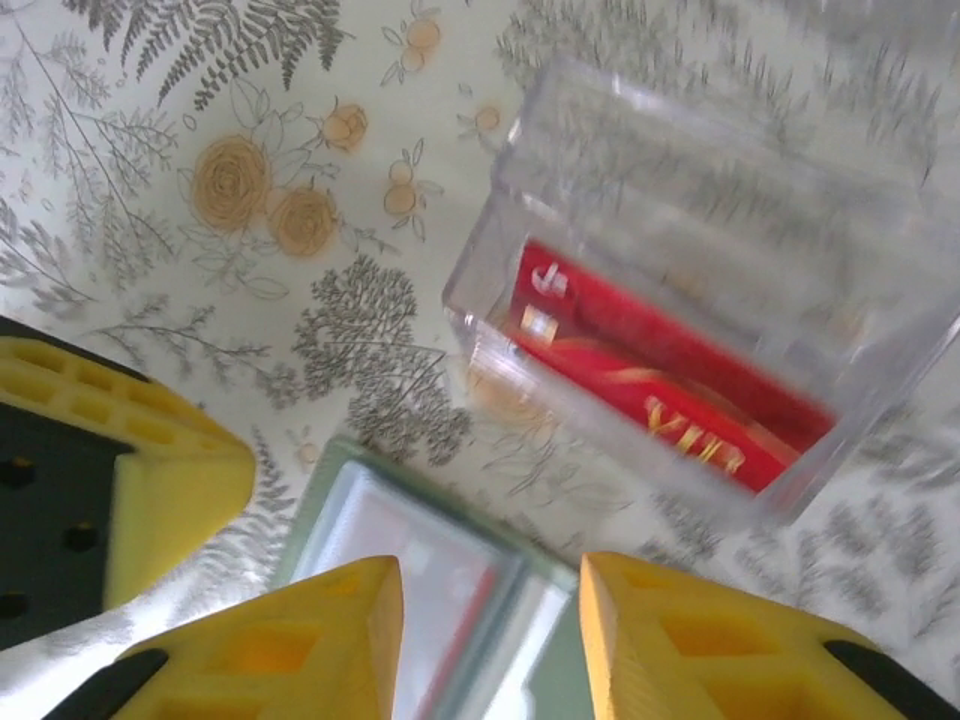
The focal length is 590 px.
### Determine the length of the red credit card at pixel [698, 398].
0.084 metres.

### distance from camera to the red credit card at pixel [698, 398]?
0.149 metres.

